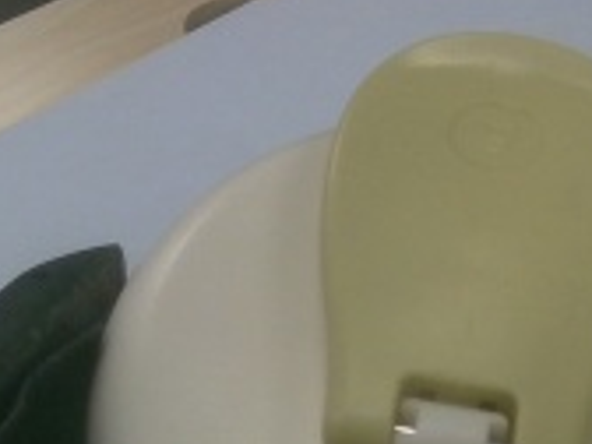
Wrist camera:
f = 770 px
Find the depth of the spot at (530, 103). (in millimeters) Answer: The spot at (530, 103) sits about 73 mm away.
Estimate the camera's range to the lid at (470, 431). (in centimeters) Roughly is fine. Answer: Its depth is about 6 cm.
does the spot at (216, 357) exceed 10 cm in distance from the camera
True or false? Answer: false
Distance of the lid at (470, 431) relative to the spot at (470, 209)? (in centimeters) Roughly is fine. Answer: Just about 2 cm.
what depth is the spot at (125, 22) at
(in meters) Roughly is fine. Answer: That's 0.38 m.
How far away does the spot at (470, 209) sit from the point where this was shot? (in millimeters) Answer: It's about 67 mm away.
